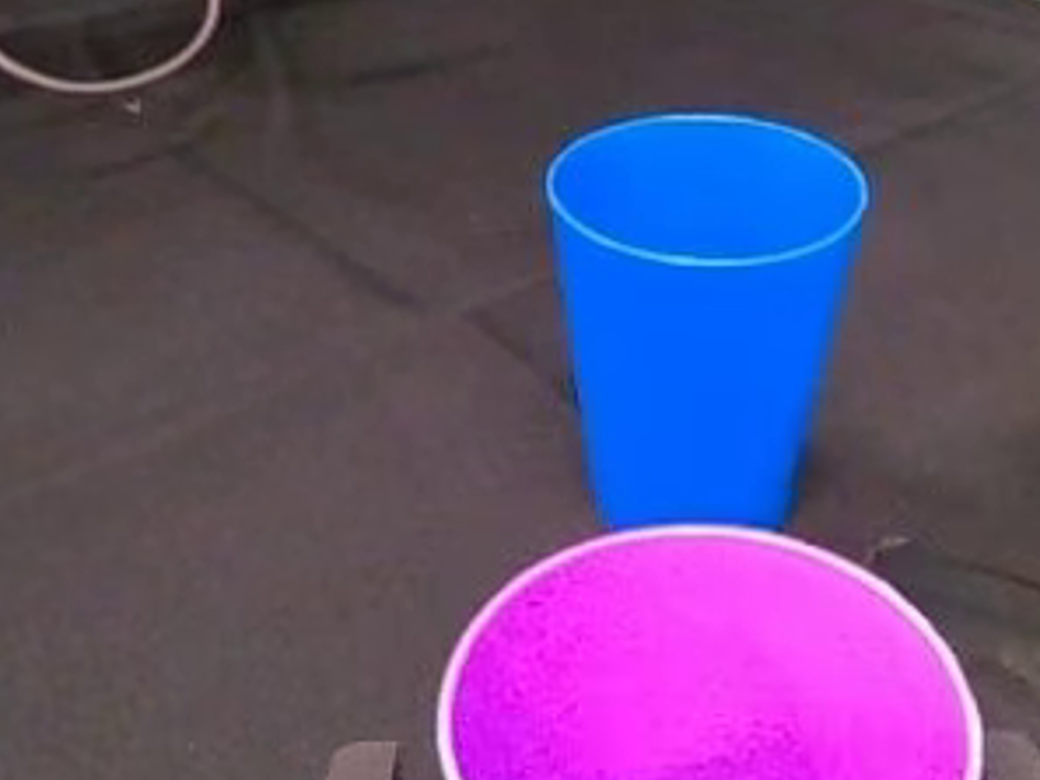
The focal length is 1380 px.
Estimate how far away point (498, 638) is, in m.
0.172
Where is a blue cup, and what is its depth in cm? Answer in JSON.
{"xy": [702, 225], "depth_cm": 31.1}
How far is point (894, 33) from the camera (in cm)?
56.0
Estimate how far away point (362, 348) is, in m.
0.370
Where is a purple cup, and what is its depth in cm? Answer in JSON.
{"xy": [709, 732], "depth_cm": 19.0}
